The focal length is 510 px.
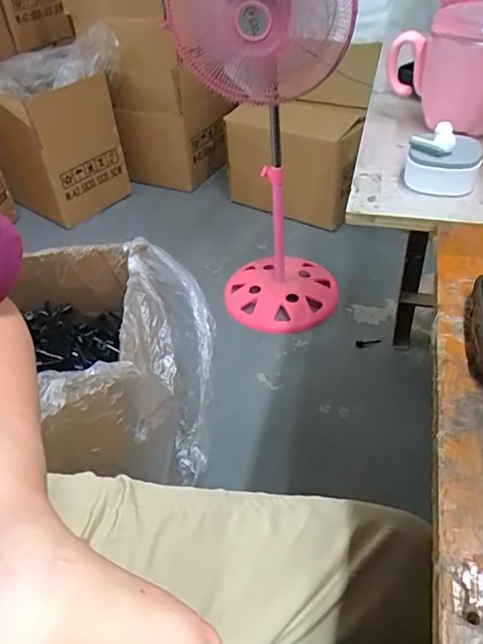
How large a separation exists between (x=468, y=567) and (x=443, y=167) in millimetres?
280

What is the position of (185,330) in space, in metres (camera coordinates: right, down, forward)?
(-0.095, 0.014, 0.861)

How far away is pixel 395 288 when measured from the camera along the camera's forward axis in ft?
4.99

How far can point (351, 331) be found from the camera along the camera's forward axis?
4.175 ft

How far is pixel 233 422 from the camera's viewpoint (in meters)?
1.06

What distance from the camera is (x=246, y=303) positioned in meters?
1.36

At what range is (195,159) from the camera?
1.90 meters

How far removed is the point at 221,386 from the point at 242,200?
819 millimetres

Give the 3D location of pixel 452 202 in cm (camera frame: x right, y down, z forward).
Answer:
(16.1, -9.1, 38.8)

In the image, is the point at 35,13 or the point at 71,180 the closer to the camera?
the point at 71,180

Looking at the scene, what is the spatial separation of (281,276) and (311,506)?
3.479 feet

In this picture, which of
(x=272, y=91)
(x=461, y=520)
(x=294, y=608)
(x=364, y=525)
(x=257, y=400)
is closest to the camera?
(x=461, y=520)

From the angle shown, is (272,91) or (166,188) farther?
(166,188)

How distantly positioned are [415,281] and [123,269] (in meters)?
0.63

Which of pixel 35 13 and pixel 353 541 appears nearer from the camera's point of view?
pixel 353 541

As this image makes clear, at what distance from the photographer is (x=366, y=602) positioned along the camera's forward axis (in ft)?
1.16

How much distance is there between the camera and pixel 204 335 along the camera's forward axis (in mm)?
843

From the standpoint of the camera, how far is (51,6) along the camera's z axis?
2.01 m

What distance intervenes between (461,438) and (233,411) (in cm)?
88.6

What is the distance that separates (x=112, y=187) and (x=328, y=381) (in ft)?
3.60

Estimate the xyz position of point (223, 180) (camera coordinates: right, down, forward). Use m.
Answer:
(-0.067, -0.509, 1.789)

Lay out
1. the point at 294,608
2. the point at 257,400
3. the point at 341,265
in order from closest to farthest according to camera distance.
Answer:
the point at 294,608, the point at 257,400, the point at 341,265

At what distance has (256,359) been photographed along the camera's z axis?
48.38 inches
